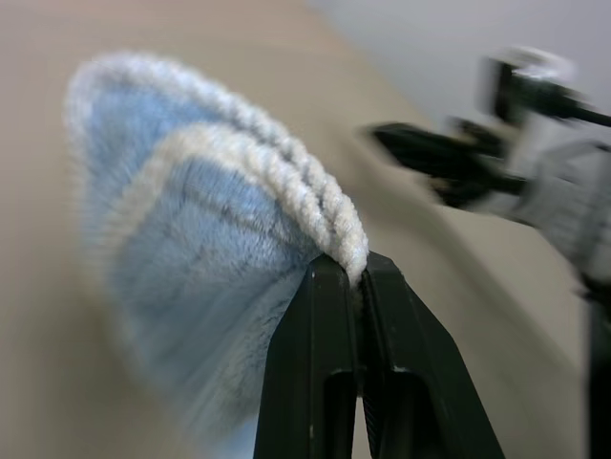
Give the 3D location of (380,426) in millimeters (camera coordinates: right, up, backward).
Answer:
(13, -34, -65)

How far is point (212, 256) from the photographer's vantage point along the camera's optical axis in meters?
0.099

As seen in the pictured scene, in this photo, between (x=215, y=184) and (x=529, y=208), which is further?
(x=529, y=208)

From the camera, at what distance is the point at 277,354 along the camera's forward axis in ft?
0.213

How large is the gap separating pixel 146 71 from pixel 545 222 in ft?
0.946

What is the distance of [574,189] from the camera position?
10.05 inches

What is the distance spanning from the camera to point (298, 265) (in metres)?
0.092

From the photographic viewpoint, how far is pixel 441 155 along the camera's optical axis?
267 millimetres

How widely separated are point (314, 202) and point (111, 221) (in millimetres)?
65

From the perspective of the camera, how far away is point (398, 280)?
75mm

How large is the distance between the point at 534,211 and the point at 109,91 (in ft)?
0.949

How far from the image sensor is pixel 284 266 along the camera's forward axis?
0.094 m

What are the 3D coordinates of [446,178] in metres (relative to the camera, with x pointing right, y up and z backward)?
(0.105, 0.039, -0.280)

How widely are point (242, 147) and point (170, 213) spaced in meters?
0.029

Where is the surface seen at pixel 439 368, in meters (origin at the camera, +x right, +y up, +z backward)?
(0.022, -0.023, -0.061)

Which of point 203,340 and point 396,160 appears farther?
point 396,160

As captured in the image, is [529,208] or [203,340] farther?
[529,208]

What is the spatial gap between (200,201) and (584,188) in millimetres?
267

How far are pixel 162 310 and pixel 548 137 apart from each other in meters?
0.267

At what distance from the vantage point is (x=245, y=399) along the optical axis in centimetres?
9.5

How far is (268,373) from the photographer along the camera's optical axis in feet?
0.205
